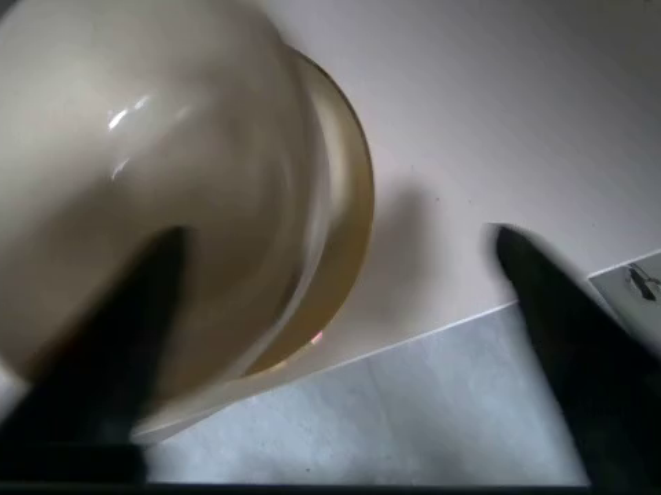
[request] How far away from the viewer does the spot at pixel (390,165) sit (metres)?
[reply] Around 0.199 m.
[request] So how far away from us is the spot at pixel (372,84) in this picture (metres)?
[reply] Around 0.203 m.
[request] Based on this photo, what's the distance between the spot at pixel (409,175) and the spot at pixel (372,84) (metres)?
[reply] Around 0.045 m.
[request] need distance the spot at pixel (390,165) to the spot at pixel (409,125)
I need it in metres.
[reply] Around 0.020 m.
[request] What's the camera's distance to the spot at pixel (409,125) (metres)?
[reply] Around 0.199 m.
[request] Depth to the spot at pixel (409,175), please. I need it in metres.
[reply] Around 0.197 m.
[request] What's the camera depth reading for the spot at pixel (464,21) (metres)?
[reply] Around 0.201 m.
